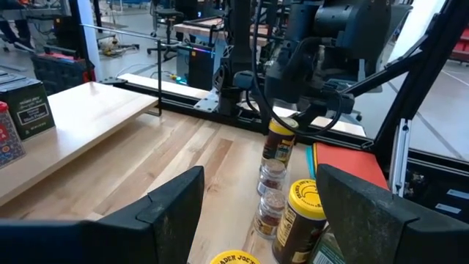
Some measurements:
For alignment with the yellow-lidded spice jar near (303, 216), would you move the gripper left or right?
right
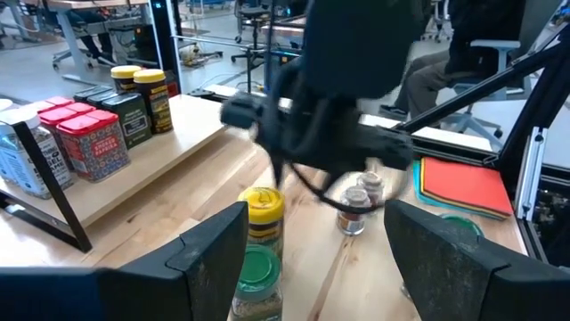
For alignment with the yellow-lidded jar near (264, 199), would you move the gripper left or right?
left
